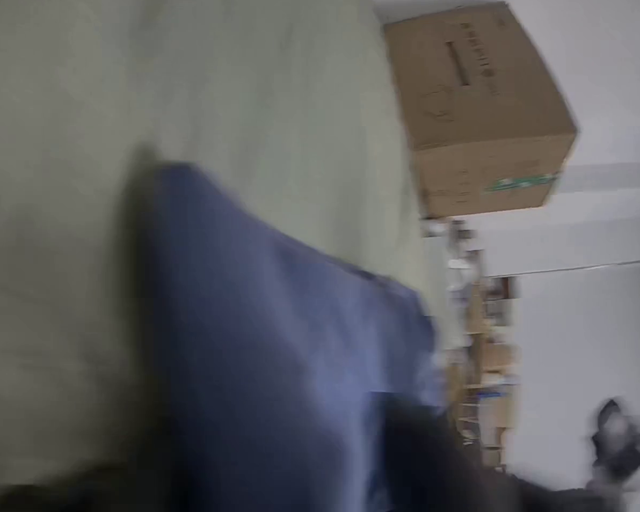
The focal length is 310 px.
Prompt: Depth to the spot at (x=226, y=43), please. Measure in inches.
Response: 5.7 inches

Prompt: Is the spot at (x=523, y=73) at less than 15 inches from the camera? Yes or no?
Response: No

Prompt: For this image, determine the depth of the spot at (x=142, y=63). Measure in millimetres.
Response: 95 millimetres

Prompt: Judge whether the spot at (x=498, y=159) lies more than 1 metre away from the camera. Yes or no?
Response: No

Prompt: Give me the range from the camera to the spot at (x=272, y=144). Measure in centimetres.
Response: 17.9 centimetres

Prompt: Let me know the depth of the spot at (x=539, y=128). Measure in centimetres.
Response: 62.0 centimetres

